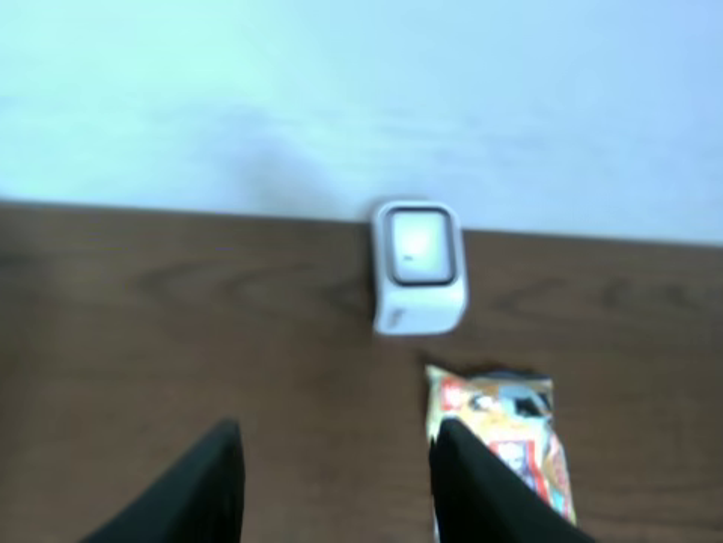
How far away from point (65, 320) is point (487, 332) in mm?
444

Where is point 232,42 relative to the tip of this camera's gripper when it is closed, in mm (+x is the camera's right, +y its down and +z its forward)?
(-101, -223, 304)

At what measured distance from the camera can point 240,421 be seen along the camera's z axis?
45.2 centimetres

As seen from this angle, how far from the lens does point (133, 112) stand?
44.8 centimetres

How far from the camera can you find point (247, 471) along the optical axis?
430 millimetres

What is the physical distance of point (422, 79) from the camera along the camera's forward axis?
0.440 meters

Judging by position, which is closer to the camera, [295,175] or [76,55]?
[76,55]

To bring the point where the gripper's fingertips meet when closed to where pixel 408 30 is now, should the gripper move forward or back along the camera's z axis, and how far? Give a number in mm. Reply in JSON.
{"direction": "forward", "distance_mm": 306}

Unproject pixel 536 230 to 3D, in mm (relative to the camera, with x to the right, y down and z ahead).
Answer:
(222, -53, 634)

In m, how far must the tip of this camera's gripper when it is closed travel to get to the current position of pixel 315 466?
0.377

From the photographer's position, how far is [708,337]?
23.42 inches

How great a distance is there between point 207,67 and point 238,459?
0.401m

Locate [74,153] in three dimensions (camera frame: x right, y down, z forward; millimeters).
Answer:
(-296, -122, 486)

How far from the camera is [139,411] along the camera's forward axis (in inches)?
17.41

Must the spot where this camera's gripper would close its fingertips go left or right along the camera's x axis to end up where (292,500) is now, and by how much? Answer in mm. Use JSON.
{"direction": "left", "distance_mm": 54}

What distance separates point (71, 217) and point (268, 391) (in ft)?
1.012

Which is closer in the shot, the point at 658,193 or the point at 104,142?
the point at 104,142

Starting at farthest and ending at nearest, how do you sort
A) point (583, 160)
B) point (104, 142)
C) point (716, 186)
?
point (716, 186), point (583, 160), point (104, 142)

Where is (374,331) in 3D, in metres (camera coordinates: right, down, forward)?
(0.013, 0.064, 0.527)

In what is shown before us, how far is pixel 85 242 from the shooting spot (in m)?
0.527

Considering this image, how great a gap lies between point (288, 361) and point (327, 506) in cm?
14.0

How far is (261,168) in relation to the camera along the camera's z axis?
0.519 m

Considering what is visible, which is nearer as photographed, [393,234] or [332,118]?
[332,118]

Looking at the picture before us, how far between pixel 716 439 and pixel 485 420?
10.76 inches

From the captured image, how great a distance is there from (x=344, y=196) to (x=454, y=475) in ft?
1.654

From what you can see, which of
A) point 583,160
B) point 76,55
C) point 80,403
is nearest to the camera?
point 76,55

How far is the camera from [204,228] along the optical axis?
56.3 cm
